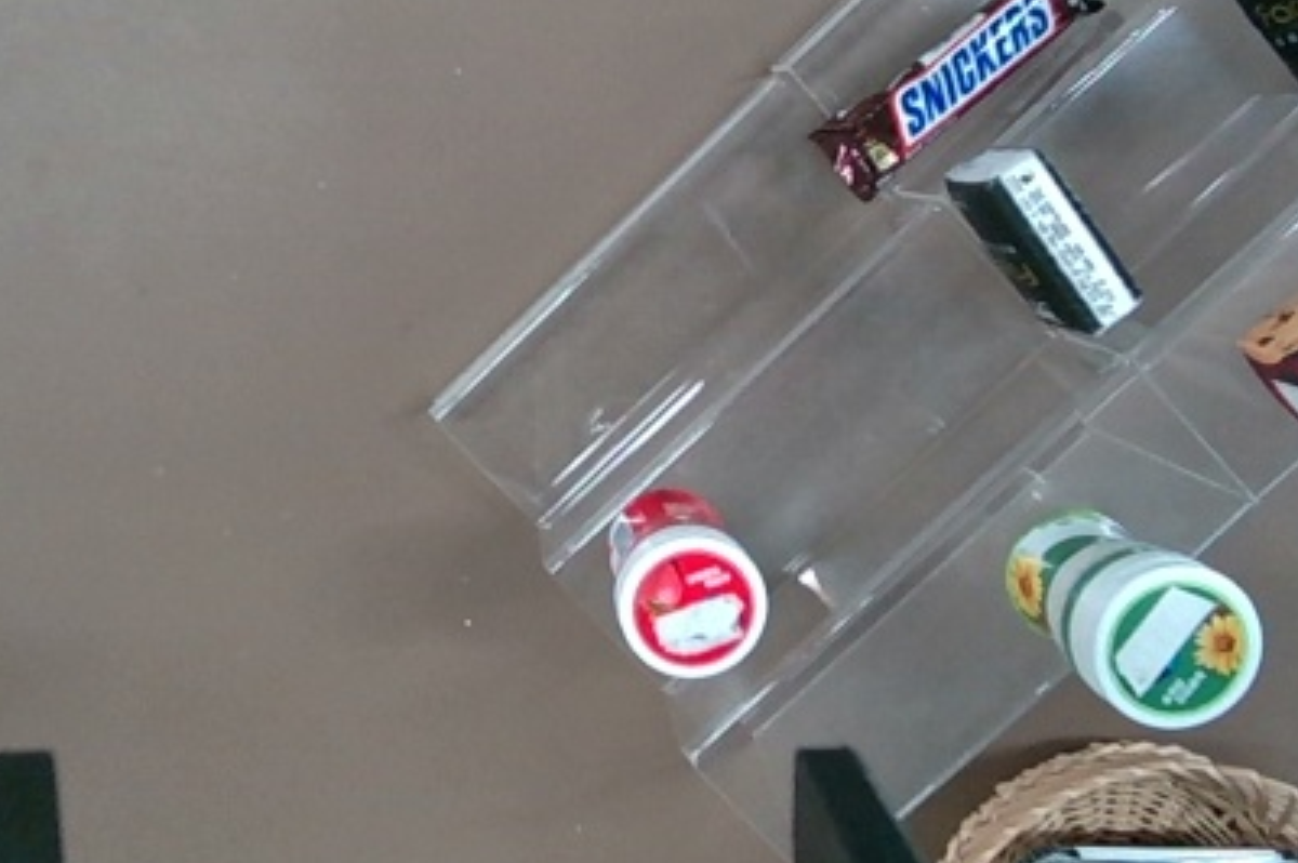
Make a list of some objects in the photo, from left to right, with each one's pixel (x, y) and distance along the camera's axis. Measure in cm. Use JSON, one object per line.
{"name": "red and white jar", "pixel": [689, 598], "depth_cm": 42.5}
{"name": "small black box", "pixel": [1020, 209], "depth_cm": 45.0}
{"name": "green and white jar", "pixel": [1163, 637], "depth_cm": 38.0}

